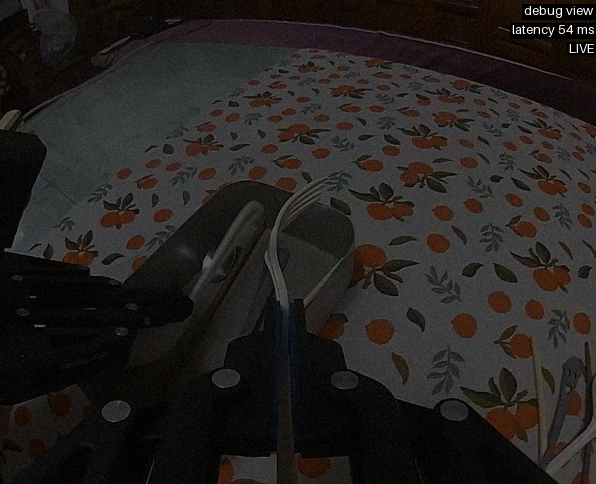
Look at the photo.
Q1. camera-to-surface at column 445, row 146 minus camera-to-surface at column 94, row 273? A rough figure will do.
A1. Approximately 86 millimeters

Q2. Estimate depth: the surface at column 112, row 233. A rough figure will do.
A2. Approximately 340 millimeters

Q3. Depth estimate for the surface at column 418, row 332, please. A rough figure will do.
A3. Approximately 244 millimeters

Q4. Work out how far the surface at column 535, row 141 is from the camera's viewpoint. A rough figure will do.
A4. Approximately 392 millimeters

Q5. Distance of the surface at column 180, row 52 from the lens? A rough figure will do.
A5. Approximately 756 millimeters

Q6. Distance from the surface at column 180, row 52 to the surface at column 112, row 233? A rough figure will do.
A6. Approximately 634 millimeters

